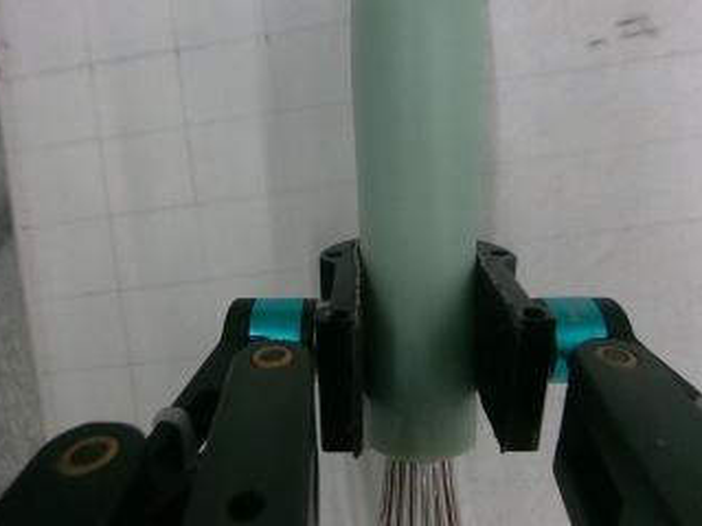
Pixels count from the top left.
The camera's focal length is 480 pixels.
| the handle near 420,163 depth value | 2.9 in. |
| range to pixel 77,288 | 5.0 in. |
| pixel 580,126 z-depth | 4.4 in. |
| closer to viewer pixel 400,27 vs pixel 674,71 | Pixel 400,27. |
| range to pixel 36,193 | 5.0 in. |
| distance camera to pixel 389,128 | 3.0 in. |
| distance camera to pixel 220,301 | 4.8 in. |
